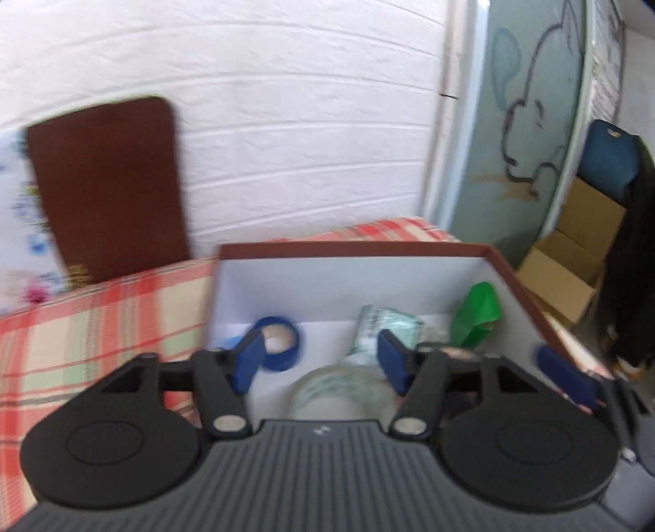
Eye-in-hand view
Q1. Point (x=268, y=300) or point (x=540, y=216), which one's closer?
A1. point (x=268, y=300)

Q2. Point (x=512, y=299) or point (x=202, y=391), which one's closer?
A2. point (x=202, y=391)

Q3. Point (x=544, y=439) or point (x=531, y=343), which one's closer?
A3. point (x=544, y=439)

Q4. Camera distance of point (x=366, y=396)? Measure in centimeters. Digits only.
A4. 24.0

